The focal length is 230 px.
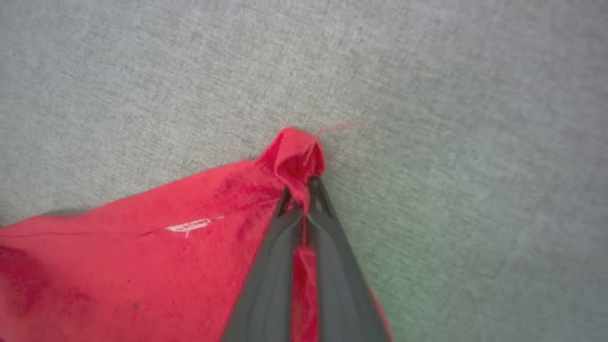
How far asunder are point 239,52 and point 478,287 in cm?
14.0

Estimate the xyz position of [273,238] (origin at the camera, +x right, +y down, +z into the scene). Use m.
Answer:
(-0.009, 0.021, 0.069)

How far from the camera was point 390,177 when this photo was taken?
0.094 metres

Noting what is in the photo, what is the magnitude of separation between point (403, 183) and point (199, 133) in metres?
0.089

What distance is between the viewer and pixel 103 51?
0.105m

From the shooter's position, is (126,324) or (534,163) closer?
(534,163)

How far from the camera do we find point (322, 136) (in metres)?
0.096

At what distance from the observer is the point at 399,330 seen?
0.099 m

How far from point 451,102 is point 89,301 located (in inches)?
7.55

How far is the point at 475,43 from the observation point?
3.48 inches

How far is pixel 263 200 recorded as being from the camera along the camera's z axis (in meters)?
0.099

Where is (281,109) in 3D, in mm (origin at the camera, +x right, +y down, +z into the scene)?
(-9, -24, 97)

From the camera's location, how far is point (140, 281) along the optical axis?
107mm

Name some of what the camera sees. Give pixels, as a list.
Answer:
- loose red thread (339, 126)

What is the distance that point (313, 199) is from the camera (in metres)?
0.085

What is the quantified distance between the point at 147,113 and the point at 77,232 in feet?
0.233

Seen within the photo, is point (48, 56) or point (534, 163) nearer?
point (534, 163)
